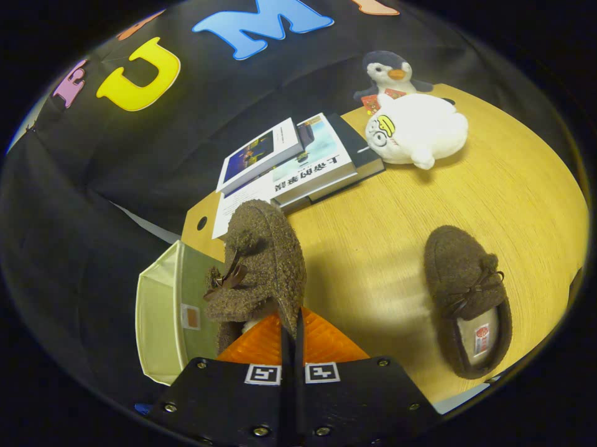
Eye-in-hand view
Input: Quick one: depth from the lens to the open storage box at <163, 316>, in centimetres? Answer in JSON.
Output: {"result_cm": 31.9}
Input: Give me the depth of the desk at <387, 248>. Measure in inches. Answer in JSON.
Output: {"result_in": 11.2}
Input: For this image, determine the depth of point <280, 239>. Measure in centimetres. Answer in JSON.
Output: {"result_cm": 14.8}
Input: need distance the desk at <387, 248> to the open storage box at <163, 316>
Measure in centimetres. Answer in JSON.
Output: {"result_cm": 45.6}
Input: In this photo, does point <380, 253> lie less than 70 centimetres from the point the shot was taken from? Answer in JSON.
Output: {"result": true}
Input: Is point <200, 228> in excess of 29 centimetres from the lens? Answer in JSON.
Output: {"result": true}
